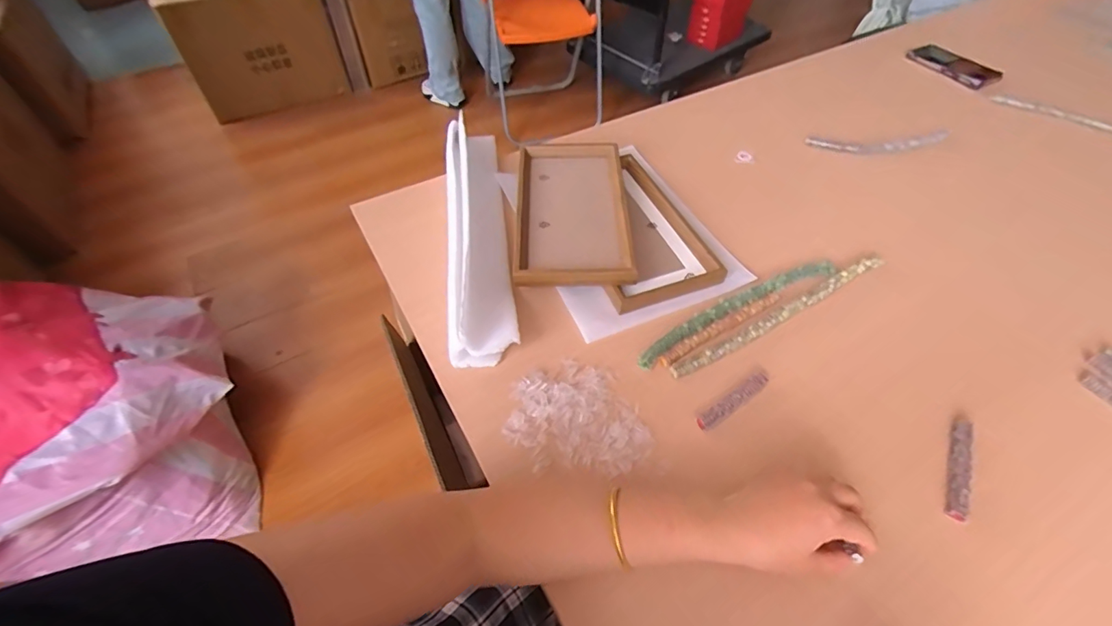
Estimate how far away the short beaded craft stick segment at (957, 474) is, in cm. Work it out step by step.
Opposite edges: (962, 413), (957, 521)
Real span ~ 10.4 cm
Span in pixels = sqrt((962 - 957)**2 + (521 - 413)**2) = 108 px
Focal length ~ 490 px
Depth = focal length * real span / span in pixels = 490 * 10.4 / 108 = 47.2 cm
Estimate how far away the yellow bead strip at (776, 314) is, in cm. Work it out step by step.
Opposite edges: (672, 375), (880, 257)
Real span ~ 28.6 cm
Span in pixels = sqrt((880 - 672)**2 + (375 - 257)**2) = 239 px
Depth = focal length * real span / span in pixels = 490 * 28.6 / 239 = 58.6 cm
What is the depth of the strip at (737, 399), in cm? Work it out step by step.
Opposite edges: (698, 426), (767, 372)
Real span ~ 9.3 cm
Span in pixels = sqrt((767 - 698)**2 + (426 - 372)**2) = 88 px
Depth = focal length * real span / span in pixels = 490 * 9.3 / 88 = 51.8 cm
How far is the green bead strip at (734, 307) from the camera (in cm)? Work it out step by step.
Opposite edges: (637, 362), (831, 261)
Real span ~ 26.4 cm
Span in pixels = sqrt((831 - 637)**2 + (362 - 261)**2) = 219 px
Depth = focal length * real span / span in pixels = 490 * 26.4 / 219 = 59.1 cm
